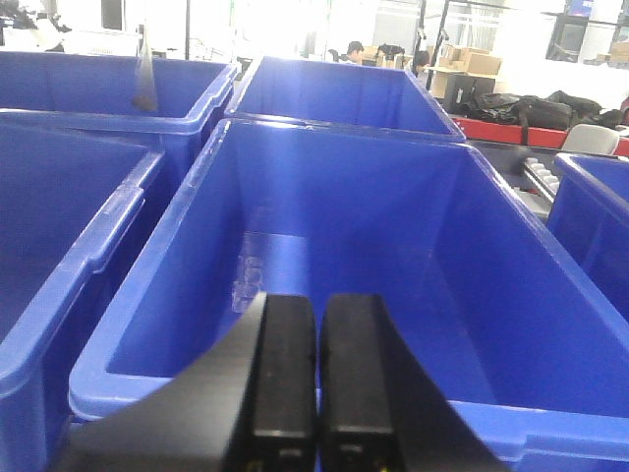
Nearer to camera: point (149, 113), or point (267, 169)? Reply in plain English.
Point (267, 169), I think.
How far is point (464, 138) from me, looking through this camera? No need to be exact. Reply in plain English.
Looks like 67 cm.
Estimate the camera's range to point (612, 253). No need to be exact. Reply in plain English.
The depth is 54 cm.
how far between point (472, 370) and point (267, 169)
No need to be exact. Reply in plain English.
approx 36 cm
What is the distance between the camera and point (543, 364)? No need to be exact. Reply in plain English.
It's roughly 41 cm from the lens.
